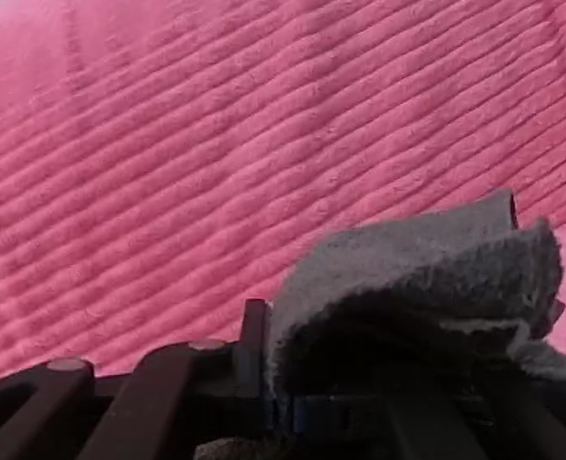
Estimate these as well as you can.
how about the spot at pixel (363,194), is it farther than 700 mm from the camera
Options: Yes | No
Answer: No
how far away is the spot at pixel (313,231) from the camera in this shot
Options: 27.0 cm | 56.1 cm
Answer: 56.1 cm
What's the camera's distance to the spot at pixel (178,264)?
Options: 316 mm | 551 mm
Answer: 551 mm
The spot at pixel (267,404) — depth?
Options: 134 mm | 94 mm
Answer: 94 mm
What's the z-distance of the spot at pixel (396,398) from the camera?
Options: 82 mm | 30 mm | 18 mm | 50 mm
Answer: 82 mm
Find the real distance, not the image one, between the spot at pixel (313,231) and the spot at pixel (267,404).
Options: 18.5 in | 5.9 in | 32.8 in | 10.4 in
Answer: 18.5 in
